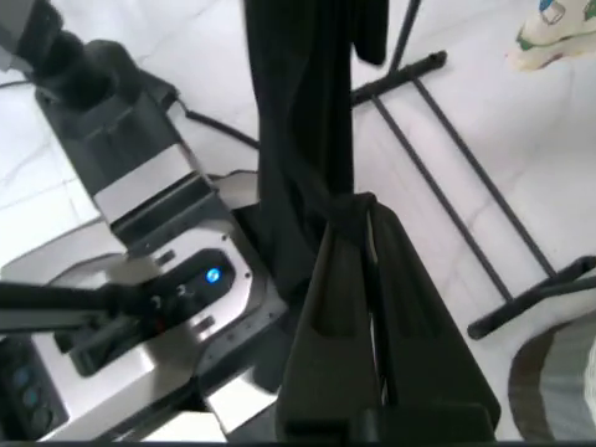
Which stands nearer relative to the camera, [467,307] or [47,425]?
[47,425]

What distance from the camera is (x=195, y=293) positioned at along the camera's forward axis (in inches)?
22.06

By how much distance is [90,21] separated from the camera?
1.249 meters

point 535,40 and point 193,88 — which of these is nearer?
point 535,40

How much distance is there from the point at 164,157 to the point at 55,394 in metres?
0.323

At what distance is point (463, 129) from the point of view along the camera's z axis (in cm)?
114.1

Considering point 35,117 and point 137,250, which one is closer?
point 137,250

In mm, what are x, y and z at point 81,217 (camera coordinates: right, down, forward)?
(-556, -15, 1075)

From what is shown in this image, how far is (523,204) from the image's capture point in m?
1.077

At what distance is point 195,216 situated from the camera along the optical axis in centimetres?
58.6

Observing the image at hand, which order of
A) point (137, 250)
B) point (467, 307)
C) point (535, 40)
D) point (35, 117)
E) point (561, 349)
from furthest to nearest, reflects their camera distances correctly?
point (35, 117) > point (467, 307) > point (561, 349) > point (137, 250) > point (535, 40)

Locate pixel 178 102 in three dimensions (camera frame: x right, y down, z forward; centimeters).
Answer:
(-33.5, -34.1, 115.8)

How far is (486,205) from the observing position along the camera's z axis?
1077 millimetres

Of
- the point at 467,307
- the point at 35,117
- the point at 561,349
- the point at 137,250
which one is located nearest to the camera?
the point at 137,250

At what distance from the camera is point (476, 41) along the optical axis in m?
1.225

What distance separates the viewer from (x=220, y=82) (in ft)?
3.891

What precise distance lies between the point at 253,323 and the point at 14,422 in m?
0.295

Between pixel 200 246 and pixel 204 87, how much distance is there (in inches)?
29.98

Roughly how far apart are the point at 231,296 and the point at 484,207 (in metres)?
0.812

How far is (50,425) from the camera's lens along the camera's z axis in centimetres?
48.1

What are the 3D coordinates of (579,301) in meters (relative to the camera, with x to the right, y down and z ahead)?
(0.733, 0.203, 0.996)

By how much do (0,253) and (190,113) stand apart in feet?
1.962

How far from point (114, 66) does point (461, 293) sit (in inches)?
35.31
